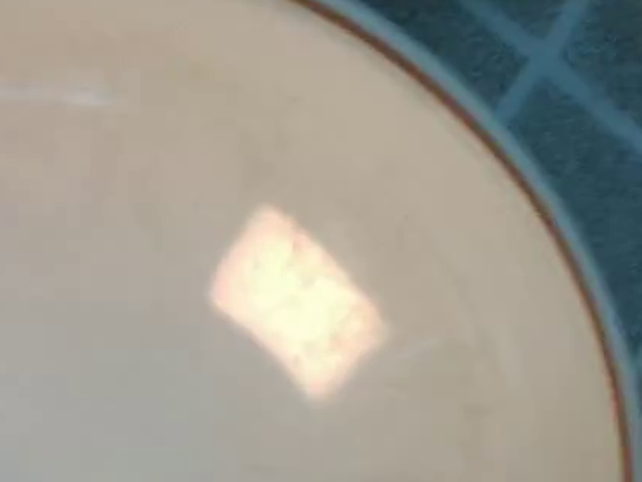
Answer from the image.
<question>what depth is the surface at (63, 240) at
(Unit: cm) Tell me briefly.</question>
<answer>The depth is 17.6 cm.</answer>
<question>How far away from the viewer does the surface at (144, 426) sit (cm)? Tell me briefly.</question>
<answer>That's 18.4 cm.</answer>
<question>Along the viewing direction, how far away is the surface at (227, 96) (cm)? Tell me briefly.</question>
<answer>Depth: 16.4 cm.</answer>
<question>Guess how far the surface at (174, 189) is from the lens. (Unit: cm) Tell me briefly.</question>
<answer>Maybe 17.3 cm.</answer>
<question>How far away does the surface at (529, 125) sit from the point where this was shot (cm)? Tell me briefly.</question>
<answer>That's 19.0 cm.</answer>
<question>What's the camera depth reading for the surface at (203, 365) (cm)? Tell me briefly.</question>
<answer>Approximately 18.3 cm.</answer>
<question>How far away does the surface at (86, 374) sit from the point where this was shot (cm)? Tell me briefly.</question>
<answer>It's 18.1 cm away.</answer>
